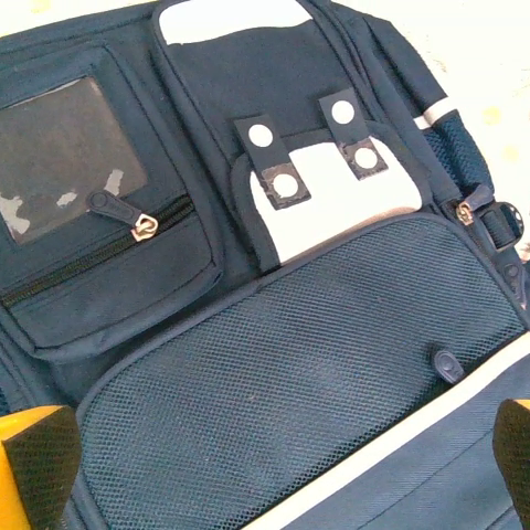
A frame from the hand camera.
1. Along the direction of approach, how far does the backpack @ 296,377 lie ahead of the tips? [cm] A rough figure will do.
10 cm
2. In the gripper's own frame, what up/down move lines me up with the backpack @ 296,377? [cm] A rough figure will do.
7 cm down
